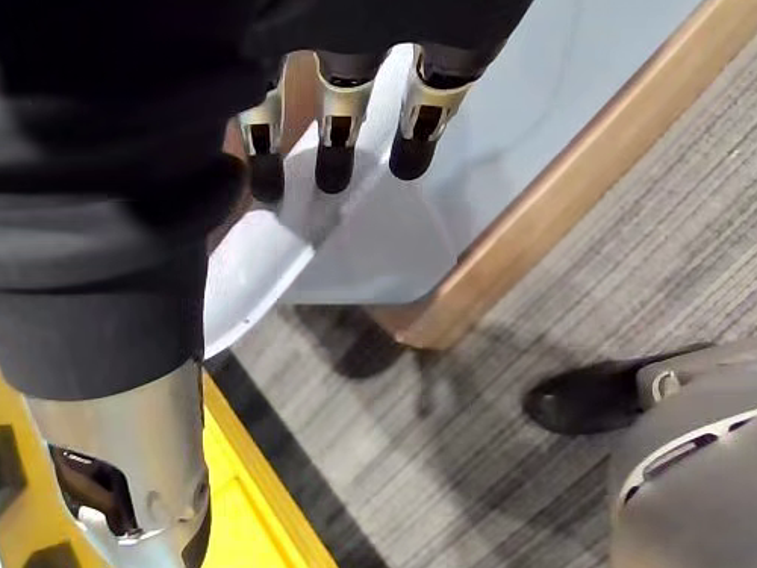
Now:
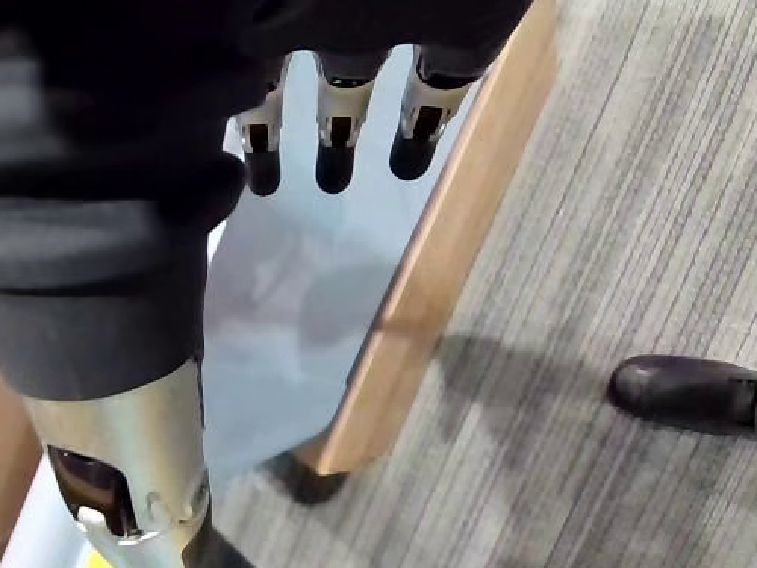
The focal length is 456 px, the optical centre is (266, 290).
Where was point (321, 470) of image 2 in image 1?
[398, 337]
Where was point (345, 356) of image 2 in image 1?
[473, 230]
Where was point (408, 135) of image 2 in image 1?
on the gripper
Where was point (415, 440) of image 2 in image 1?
[478, 346]
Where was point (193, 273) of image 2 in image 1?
on the gripper
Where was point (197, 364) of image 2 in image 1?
on the gripper
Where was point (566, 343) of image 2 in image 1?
[682, 293]
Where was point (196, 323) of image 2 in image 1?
on the gripper
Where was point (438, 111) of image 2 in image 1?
on the gripper
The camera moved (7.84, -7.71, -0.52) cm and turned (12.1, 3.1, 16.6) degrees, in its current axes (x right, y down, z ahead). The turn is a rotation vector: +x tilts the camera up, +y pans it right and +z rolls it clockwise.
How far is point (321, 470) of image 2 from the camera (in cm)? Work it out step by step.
Same point in image 1: (398, 337)
Lens distortion: small
Corrected for the turn = (398, 337) rotated by (-12.1, -3.1, -16.6) degrees = (398, 397)
Parallax in x = 398 - 321 = 77 px
Pixels from centre = 398 - 266 = 132 px
Depth = (focal length * move right - pixels from centre * move ahead) / parallax = (456 * 7.84 - 132 * (-0.52)) / 77 = (3575.04 - (-68.64)) / 77 = 3643.68 / 77 = 47.3 cm
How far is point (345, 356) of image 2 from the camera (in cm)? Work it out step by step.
Same point in image 1: (473, 230)
Lens distortion: small
Corrected for the turn = (473, 230) rotated by (-12.1, -3.1, -16.6) degrees = (430, 275)
Parallax in x = 430 - 345 = 85 px
Pixels from centre = 430 - 266 = 164 px
Depth = (focal length * move right - pixels from centre * move ahead) / parallax = (456 * 7.84 - 164 * (-0.52)) / 85 = (3575.04 - (-85.28)) / 85 = 3660.32 / 85 = 43.1 cm
